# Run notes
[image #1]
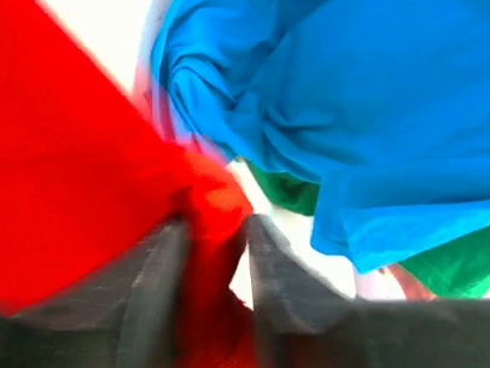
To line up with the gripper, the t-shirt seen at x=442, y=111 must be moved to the left in this image.
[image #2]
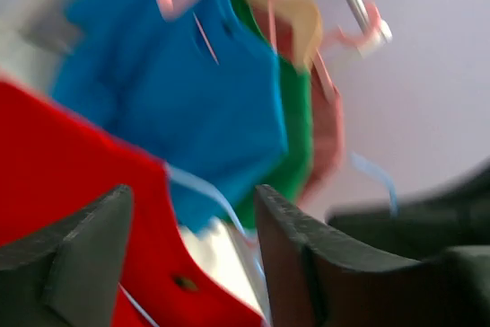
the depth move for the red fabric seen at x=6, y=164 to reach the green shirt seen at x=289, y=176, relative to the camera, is farther
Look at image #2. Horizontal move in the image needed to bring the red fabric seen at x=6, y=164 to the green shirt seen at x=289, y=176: right.
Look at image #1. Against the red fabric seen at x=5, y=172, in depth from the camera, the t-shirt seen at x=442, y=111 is farther.
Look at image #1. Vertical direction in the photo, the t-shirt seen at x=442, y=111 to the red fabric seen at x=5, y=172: down.
